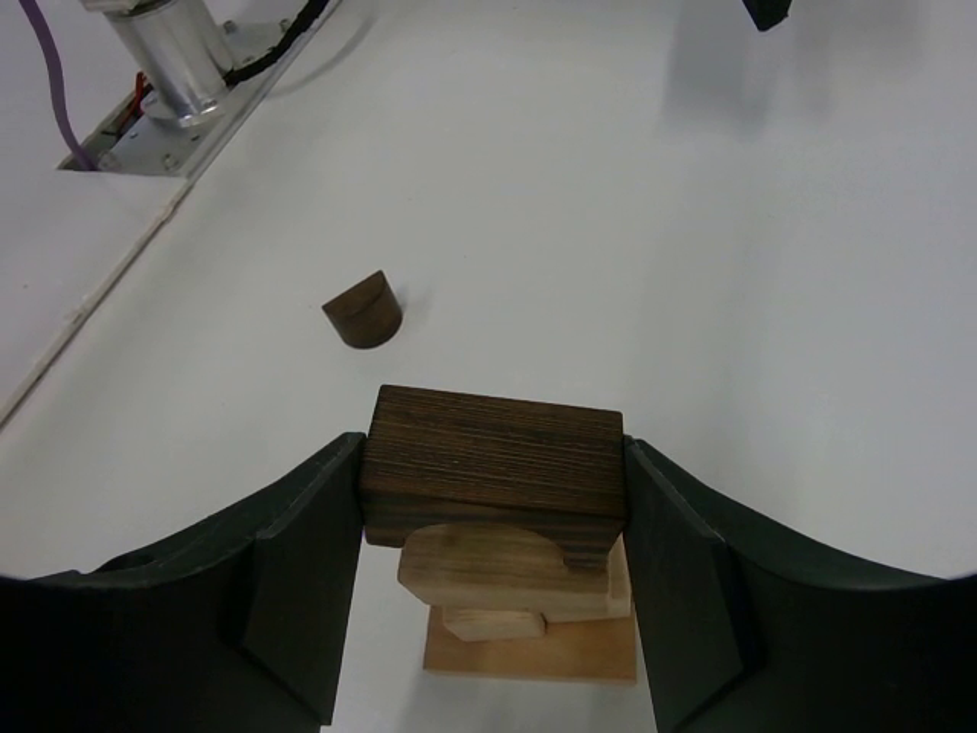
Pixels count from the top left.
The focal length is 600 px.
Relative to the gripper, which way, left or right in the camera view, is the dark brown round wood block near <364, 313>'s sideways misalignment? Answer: Left.
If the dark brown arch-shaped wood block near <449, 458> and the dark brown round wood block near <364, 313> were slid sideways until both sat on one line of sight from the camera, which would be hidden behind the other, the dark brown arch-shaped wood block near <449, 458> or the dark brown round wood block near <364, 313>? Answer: The dark brown round wood block.
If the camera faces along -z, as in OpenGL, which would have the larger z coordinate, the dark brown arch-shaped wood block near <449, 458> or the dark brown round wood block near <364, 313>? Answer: The dark brown arch-shaped wood block.
